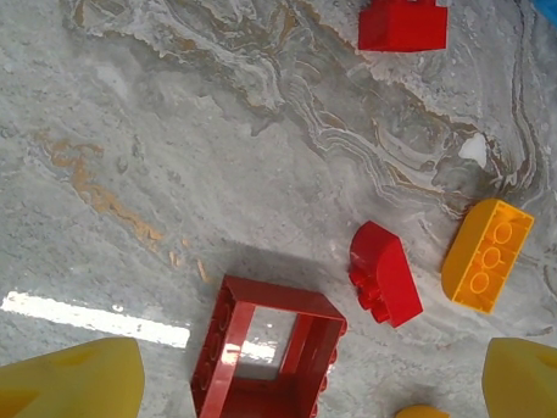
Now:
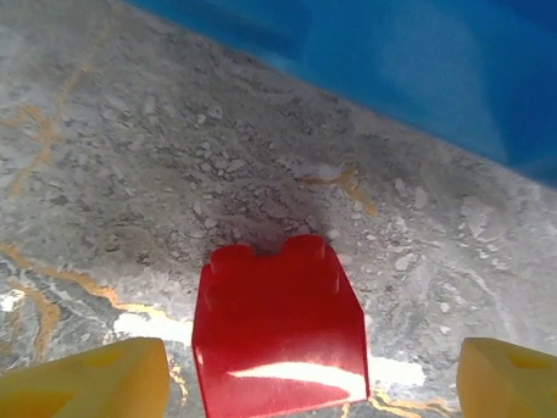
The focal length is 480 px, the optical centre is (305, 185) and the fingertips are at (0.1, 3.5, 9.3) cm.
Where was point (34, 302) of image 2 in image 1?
[284, 14]
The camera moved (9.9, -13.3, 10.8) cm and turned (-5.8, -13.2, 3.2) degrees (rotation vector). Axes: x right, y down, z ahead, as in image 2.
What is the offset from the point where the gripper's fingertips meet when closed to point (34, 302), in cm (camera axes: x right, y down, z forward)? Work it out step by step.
In image 1: (284, 14)
Lens distortion: small
With the camera's turn undone = (284, 14) rotated by (5.8, 13.2, -3.2) degrees = (386, -48)
Shift in x = 386 - 34 = 352 px
Pixels from centre = 386 - 305 = 81 px
Depth = (focal length * move right - pixels from centre * move ahead) / shift = (480 * 9.9 - 81 * 10.8) / 352 = (4752 - 874.8) / 352 = 3877.2 / 352 = 11.0 cm
Right of the camera = (x - centre x) * depth / focal length = (34 - 305) * 11.0 / 480 = -6.2 cm
Down from the camera = (y - centre y) * depth / focal length = (302 - 185) * 11.0 / 480 = 2.7 cm
From the fingertips = (right, down, depth) - fingertips = (-6.2, 2.7, 11.0) - (0.1, 3.5, 9.3) = (-6.3, -0.8, 1.7) cm
If I closed now, would that point be between the fingertips? no
